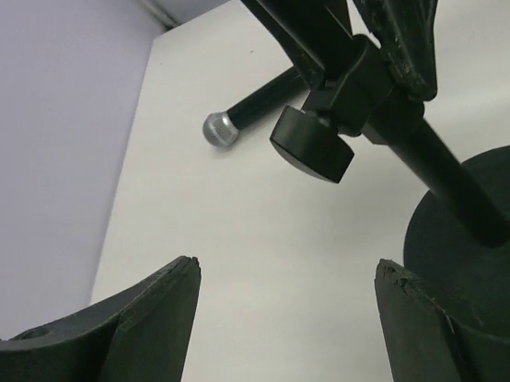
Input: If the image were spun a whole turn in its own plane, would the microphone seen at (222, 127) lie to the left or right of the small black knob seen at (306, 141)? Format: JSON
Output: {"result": "left"}
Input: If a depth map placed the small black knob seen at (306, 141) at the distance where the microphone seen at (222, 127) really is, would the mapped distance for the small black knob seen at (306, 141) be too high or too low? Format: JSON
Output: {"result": "too high"}
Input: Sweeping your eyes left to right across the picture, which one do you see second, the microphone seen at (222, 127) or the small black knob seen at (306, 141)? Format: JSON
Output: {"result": "the small black knob"}
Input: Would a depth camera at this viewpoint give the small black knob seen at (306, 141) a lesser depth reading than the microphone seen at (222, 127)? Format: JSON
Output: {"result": "yes"}
